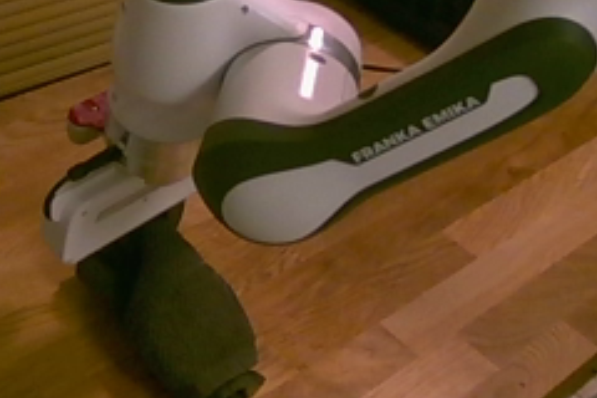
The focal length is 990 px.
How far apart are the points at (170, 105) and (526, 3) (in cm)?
25.5
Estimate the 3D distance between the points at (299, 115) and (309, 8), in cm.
10.7
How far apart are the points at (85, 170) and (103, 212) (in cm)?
4.8
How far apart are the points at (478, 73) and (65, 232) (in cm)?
34.5
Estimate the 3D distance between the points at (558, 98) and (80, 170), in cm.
34.2
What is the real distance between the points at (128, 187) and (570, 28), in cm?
35.6
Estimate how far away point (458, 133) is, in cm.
57.5
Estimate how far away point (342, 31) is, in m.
0.690
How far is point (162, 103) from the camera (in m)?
0.689
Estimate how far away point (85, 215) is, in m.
0.743
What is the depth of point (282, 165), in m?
0.598
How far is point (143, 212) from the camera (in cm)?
80.1
